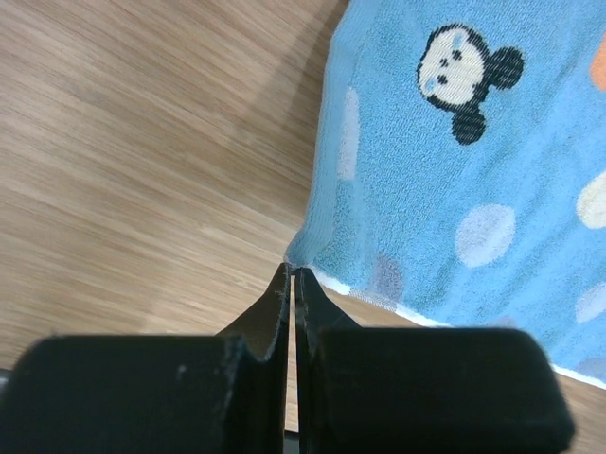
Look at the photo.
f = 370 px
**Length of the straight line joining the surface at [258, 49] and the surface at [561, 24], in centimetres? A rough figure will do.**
That's roughly 15 centimetres.

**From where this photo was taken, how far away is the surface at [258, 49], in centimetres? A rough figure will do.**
16 centimetres.

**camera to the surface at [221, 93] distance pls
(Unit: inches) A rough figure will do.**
Roughly 6 inches from the viewpoint.

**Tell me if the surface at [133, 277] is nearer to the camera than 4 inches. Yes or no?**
no

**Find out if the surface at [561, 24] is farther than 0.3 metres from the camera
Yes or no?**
no

